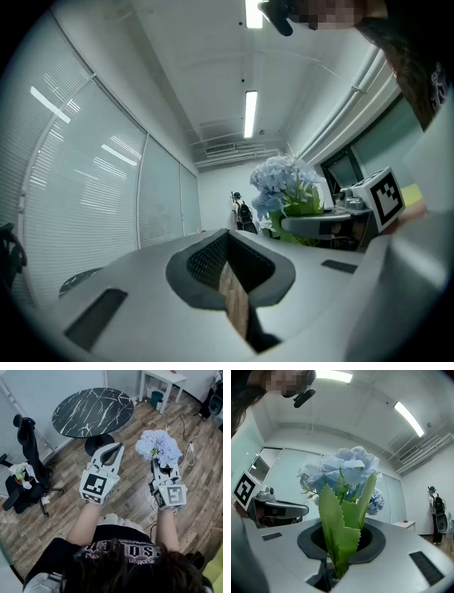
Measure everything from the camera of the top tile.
Of the pair the point at (293,117) and the point at (163,135), the one farther out is the point at (293,117).
In the depth comparison of the point at (191,133) and the point at (146,224), the closer one is the point at (146,224).
By my estimate, the point at (249,133) is 7.8 ft from the camera.
The point at (192,210) sits 8.5 ft from the camera.
The point at (282,115) sits 8.1 ft from the camera.
